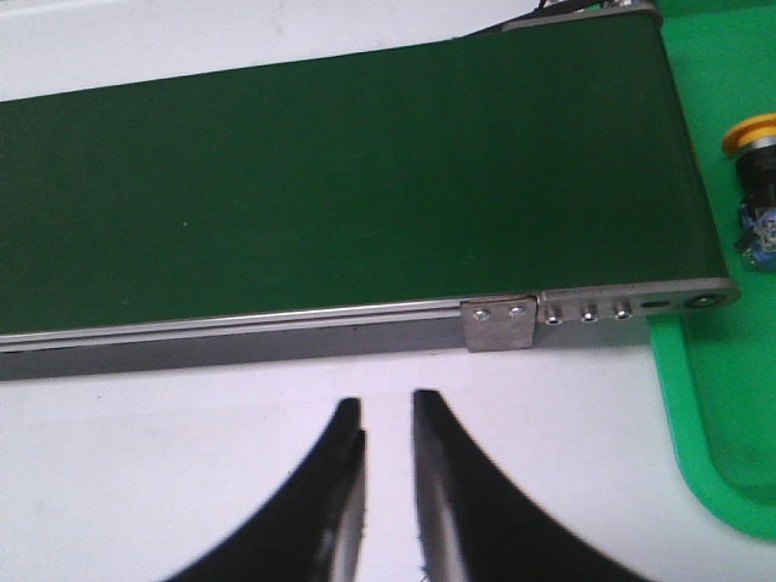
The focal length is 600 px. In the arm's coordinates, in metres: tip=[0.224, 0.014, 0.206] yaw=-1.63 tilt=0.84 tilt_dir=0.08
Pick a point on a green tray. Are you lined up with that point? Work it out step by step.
Green tray: pixel (715, 358)
Going straight down, the gripper lands at: (452, 509)
Gap right in the picture ≈ 0.128 m
Gap up in the picture ≈ 0.072 m
Picture right, in the arm's axes = (cos(yaw), sin(yaw)) = (cos(-1.63), sin(-1.63)) = (-0.059, -0.998)
Picture up, in the arm's axes = (-sin(yaw), cos(yaw)) = (0.998, -0.059)
Move = gap right · picture right + gap up · picture up = 0.128 · (-0.059, -0.998) + 0.072 · (0.998, -0.059) = (0.064, -0.132) m
Target = tip + move = (0.224, 0.014) + (0.064, -0.132) = (0.288, -0.118) m
Length of the move = √(0.064² + (-0.132)²) = 0.147 m
Lined up (within 0.02 m)? 0.147 ≥ 0.02, so no
